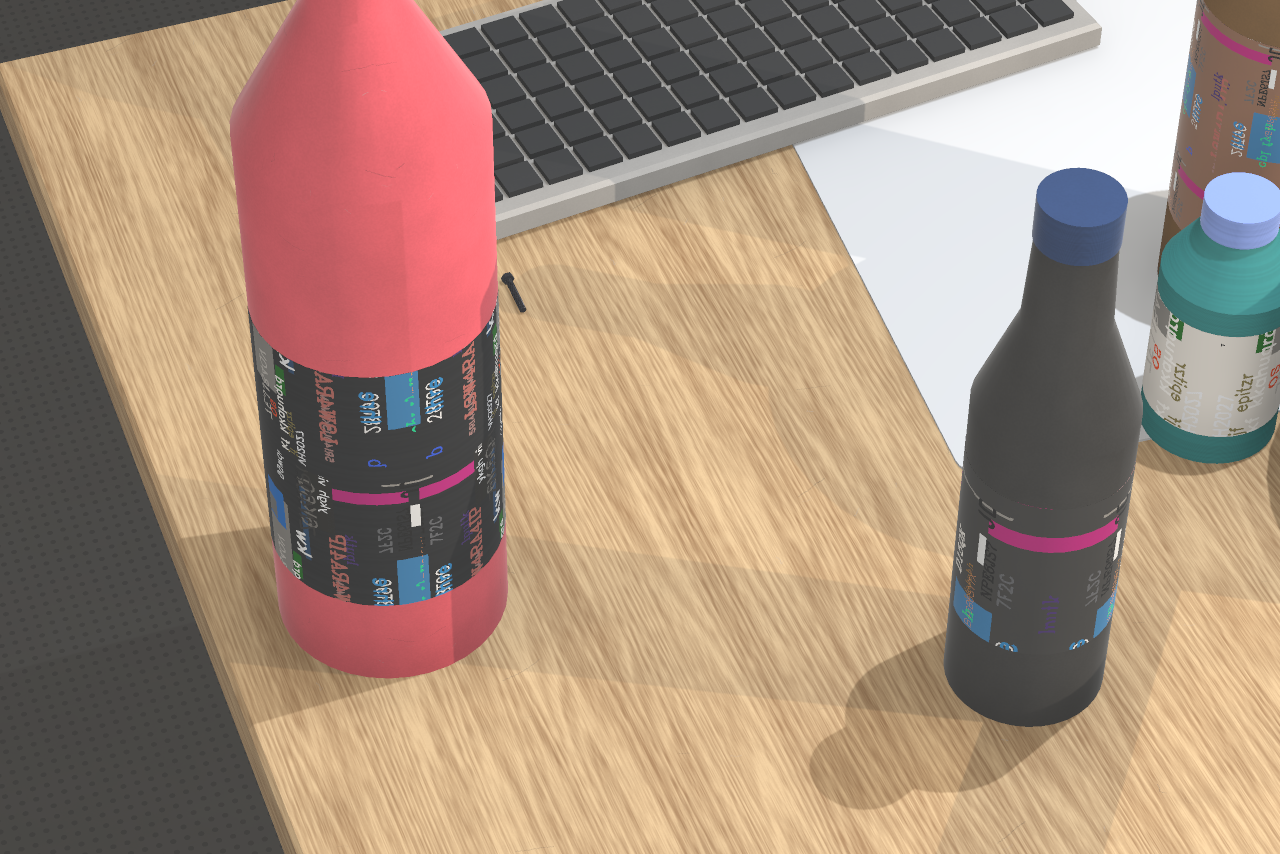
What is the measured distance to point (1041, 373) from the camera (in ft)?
3.751

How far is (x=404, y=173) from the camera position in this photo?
1.105 metres

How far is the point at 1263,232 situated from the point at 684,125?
294 mm

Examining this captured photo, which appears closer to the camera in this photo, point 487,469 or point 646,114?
point 487,469

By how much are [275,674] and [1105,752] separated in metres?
0.309

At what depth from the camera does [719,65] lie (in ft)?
4.932

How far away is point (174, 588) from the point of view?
225.9cm

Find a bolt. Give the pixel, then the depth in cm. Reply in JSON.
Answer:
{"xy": [513, 290], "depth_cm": 141.7}

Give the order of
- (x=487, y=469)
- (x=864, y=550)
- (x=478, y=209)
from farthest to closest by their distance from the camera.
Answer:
(x=864, y=550) > (x=487, y=469) > (x=478, y=209)

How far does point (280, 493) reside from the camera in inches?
48.19

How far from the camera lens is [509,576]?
1304mm

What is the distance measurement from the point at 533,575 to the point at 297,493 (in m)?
0.128

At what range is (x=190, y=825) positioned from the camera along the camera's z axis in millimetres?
2114

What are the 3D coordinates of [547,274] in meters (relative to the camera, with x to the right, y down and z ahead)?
(-0.039, -0.064, 1.429)

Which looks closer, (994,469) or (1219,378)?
(994,469)

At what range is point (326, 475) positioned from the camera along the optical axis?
119.6 centimetres

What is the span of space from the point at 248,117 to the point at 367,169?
0.158ft

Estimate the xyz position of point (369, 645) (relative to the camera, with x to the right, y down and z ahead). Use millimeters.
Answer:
(-100, 81, 1254)
